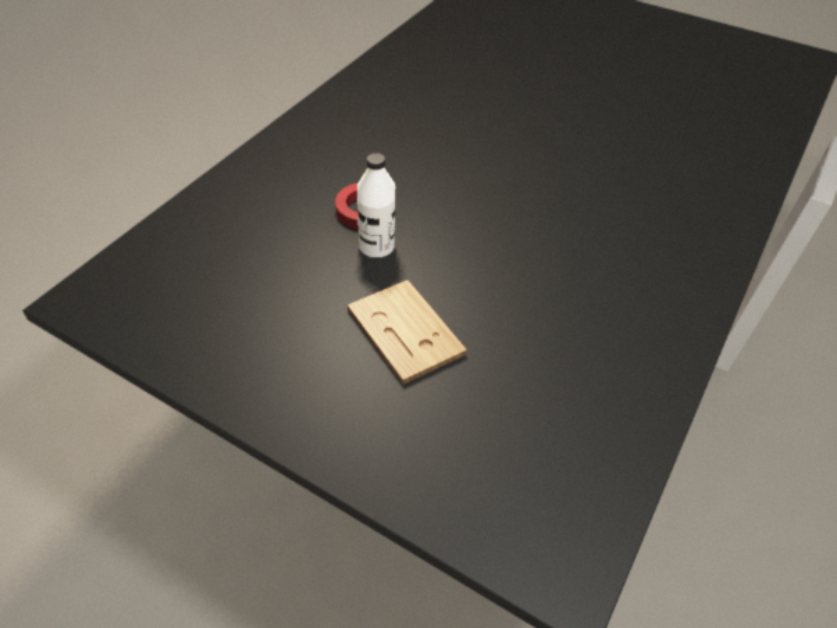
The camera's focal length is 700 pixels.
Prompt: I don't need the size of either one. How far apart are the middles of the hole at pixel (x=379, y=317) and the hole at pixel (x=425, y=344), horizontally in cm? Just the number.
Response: 10

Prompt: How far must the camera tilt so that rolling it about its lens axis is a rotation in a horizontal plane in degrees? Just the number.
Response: 42

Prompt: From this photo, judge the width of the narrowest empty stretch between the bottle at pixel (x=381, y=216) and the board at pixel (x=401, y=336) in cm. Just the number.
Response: 9

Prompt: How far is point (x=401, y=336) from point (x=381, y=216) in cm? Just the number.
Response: 23

